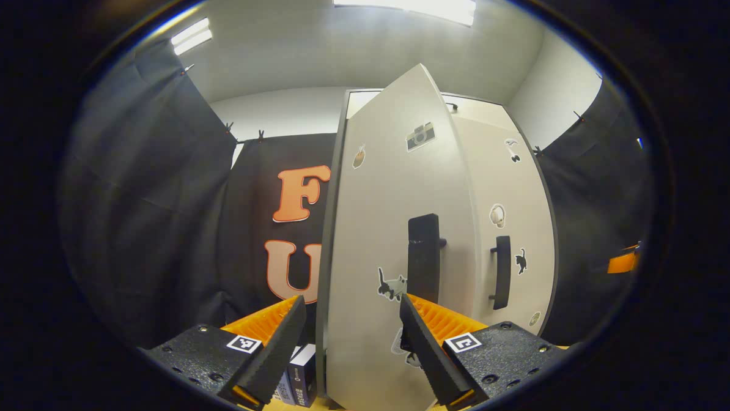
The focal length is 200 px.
The surface at x=350, y=165 is at a depth of 38.0 centimetres.
The surface at x=303, y=203 is at a depth of 86.9 centimetres.
The surface at x=307, y=197 is at a depth of 88.1 centimetres.
The surface at x=373, y=254 is at a depth of 26.9 centimetres.
